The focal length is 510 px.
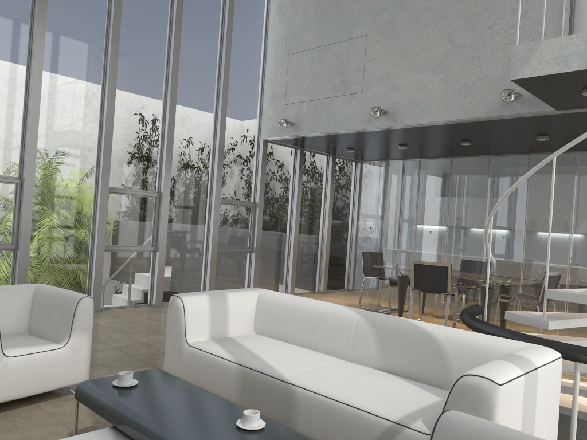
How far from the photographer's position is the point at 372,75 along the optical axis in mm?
7024

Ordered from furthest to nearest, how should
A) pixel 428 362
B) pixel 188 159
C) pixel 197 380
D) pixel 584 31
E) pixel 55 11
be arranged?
pixel 188 159, pixel 55 11, pixel 584 31, pixel 197 380, pixel 428 362

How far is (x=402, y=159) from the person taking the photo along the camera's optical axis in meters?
9.80

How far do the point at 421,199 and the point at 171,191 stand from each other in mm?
4677

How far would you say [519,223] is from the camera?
8.22 m

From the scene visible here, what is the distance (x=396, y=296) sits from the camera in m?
9.75

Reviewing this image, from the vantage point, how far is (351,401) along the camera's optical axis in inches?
108

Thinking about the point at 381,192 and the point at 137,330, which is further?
the point at 381,192

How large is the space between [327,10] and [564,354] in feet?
20.3

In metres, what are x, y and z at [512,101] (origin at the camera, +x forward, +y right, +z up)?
(5.50, 2.37, 1.29)

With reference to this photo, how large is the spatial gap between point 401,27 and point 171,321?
16.4 ft

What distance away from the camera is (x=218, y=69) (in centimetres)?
792

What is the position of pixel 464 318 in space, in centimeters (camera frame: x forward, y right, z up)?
(396, 133, -77)

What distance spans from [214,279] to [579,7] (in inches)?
231

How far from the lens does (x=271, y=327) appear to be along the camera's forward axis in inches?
162

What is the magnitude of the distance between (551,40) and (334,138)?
13.3ft

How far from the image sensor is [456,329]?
126 inches

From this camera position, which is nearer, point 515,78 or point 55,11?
point 515,78

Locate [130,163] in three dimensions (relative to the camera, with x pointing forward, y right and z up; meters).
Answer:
(6.93, -2.22, 0.77)

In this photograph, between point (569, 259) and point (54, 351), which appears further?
point (569, 259)

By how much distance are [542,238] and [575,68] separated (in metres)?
4.47

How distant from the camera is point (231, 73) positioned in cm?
812

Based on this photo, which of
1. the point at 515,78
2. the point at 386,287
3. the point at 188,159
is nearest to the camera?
the point at 515,78
